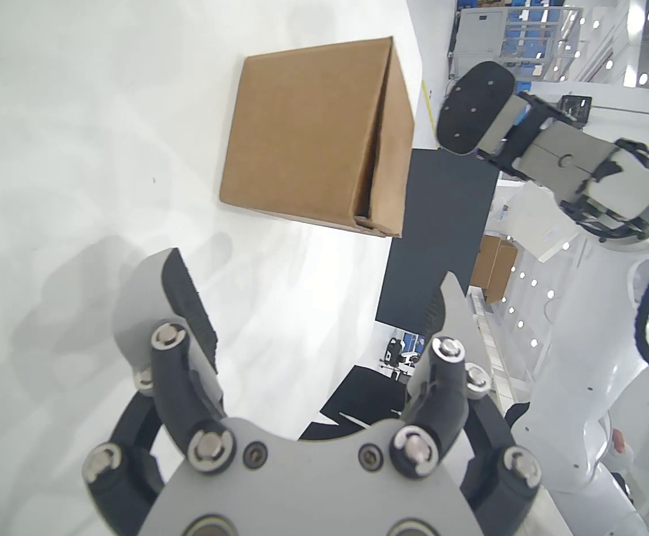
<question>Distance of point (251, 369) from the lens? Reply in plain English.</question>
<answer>The camera sees point (251, 369) at a depth of 0.22 metres.</answer>
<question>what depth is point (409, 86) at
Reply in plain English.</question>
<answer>The photo places point (409, 86) at a depth of 0.45 metres.</answer>
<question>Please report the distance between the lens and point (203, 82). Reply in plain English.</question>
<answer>The photo places point (203, 82) at a depth of 0.13 metres.</answer>
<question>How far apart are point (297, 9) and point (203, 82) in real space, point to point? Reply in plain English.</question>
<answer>Measured point to point, point (297, 9) and point (203, 82) are 0.11 metres apart.</answer>
